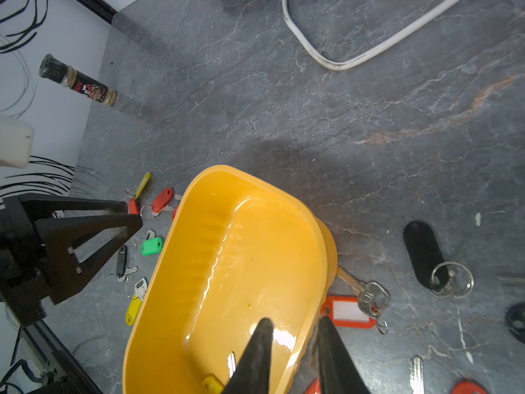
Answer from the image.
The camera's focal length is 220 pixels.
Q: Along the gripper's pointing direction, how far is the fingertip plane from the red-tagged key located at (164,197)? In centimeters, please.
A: about 24.0cm
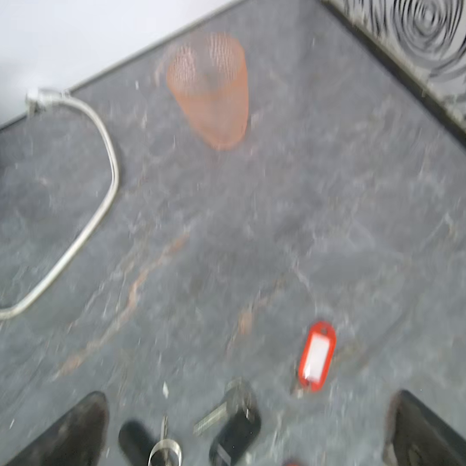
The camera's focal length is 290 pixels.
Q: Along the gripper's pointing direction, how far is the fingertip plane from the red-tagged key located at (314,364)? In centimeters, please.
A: about 10.1cm
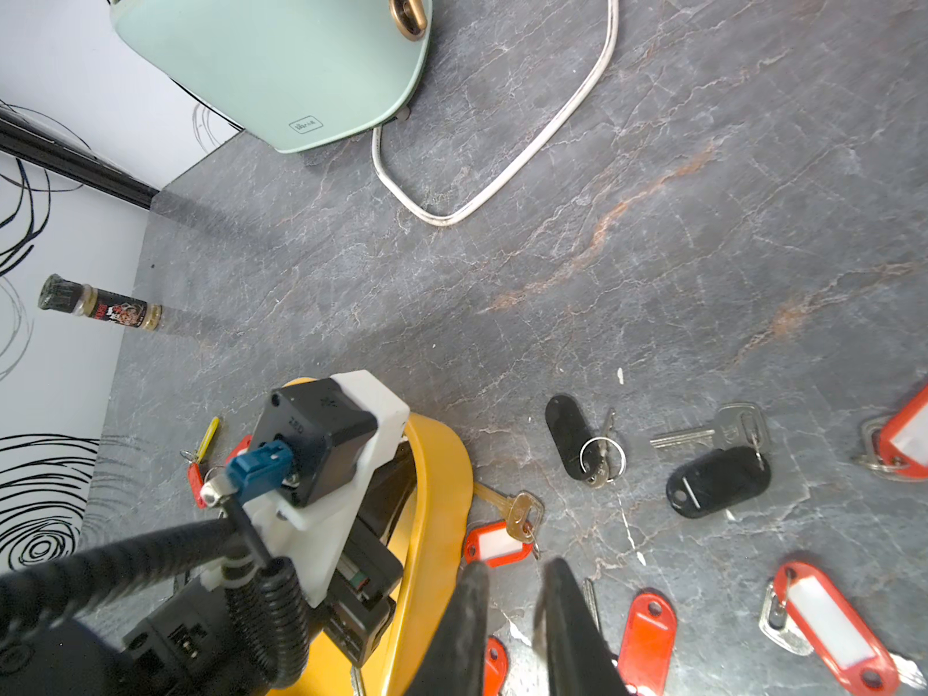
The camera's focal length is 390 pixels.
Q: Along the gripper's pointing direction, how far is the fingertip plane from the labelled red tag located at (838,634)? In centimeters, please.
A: about 3.2cm
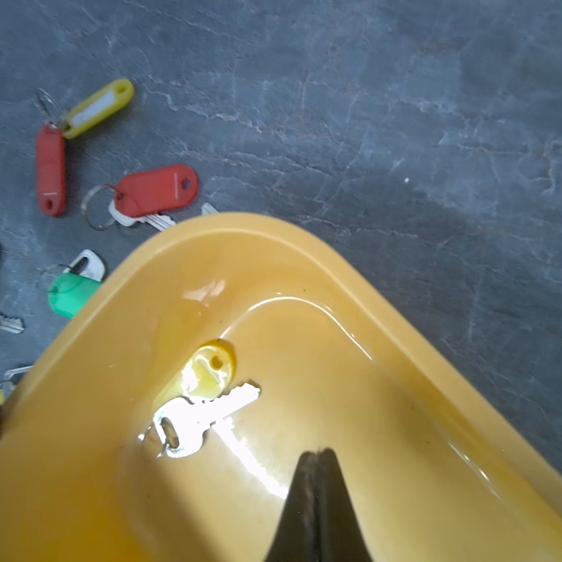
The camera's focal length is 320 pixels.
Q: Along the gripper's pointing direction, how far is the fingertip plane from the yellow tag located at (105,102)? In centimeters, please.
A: about 13.8cm
